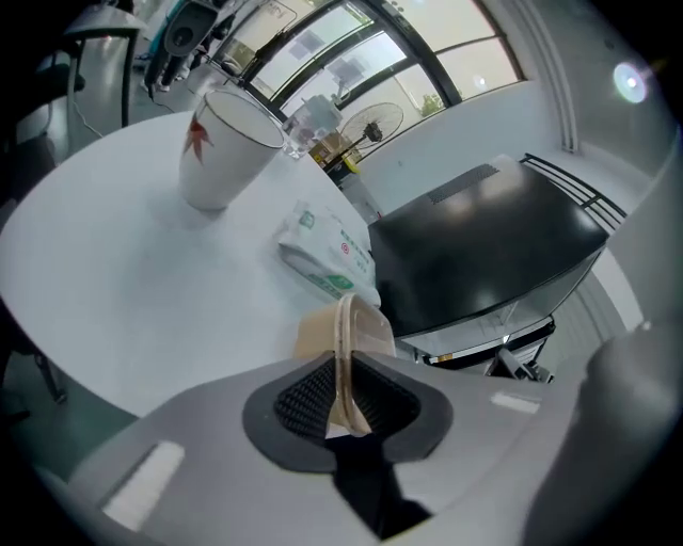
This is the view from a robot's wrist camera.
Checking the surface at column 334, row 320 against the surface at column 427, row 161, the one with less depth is the surface at column 334, row 320.
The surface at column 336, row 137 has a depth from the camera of 174.6 cm.
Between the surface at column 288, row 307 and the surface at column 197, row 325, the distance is 9.3 cm.
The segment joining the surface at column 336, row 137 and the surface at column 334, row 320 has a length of 246.1 cm.
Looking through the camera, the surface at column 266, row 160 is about 11.6 cm away.
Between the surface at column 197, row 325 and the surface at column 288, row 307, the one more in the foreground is the surface at column 197, row 325.
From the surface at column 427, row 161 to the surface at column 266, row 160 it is 287.2 cm.
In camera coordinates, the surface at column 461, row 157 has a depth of 188.9 cm.
